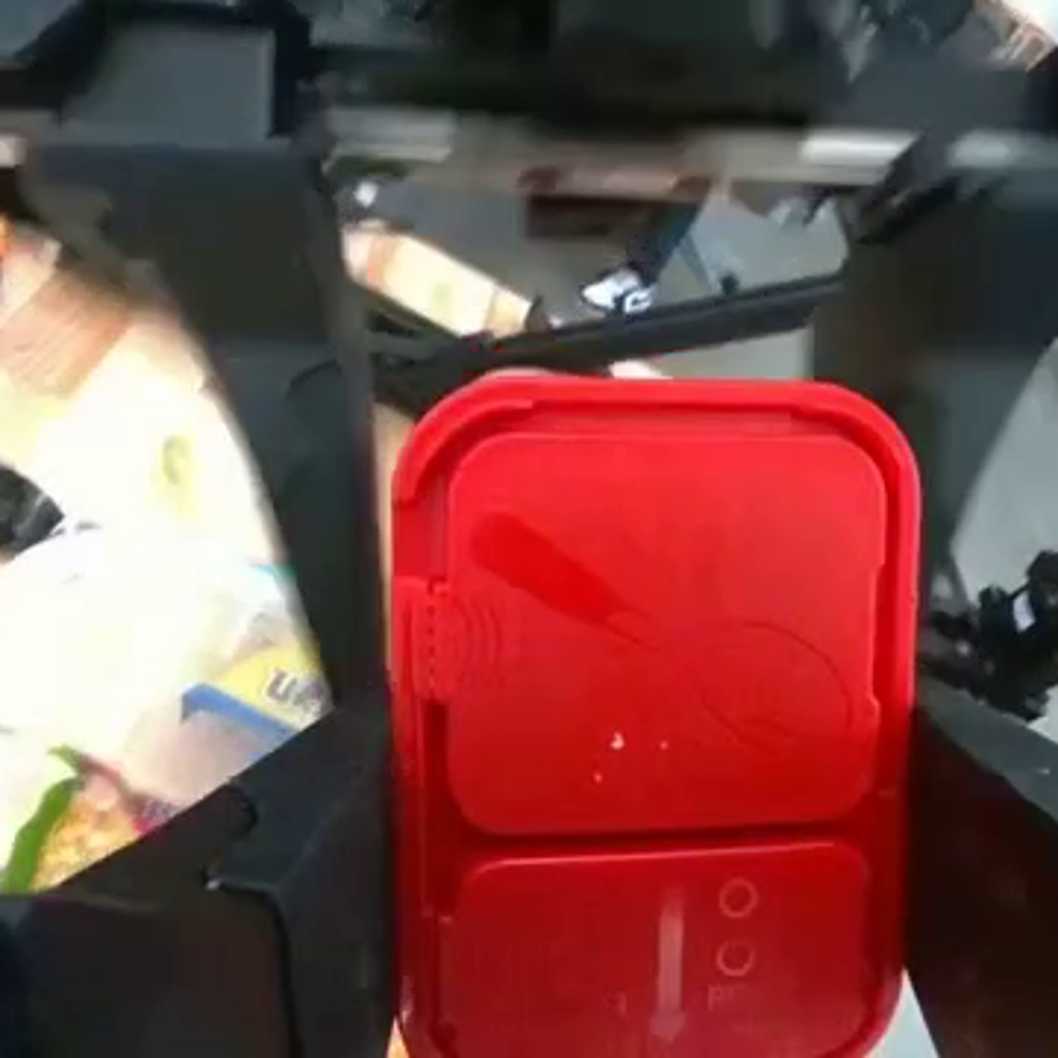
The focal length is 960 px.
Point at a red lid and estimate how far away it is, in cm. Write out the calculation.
Pixel: (645, 615)
Endpoints: (392, 715), (912, 715)
Size in pixels = 912 − 392 = 520 px
Physical size ≈ 4.8 cm
Distance = focal length × physical size / size in pixels = 960 × 4.8 / 520 = 8.9 cm
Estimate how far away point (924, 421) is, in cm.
12.0
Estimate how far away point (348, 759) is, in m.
0.079
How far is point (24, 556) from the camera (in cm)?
37.4
